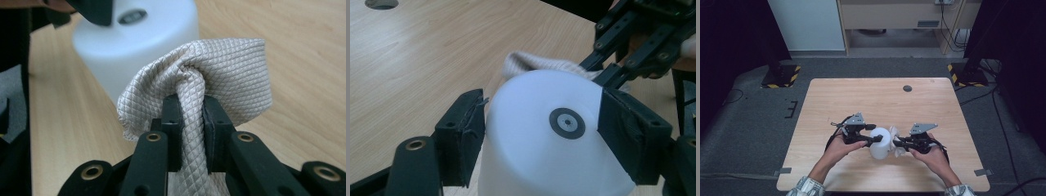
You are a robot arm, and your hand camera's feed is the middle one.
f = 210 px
Taking depth into account, the cup at (548,144) and pixel (428,108) are 0.192 m apart.
Depth comparison of pixel (680,24) and the cup at (548,144): the farther is pixel (680,24).
The range from the camera to pixel (428,108) is 0.235 m.
From the look of it, pixel (475,109) is 0.083 m from the camera.
Comparing pixel (379,11) and pixel (535,163), the smaller distance from the camera belongs to pixel (535,163).
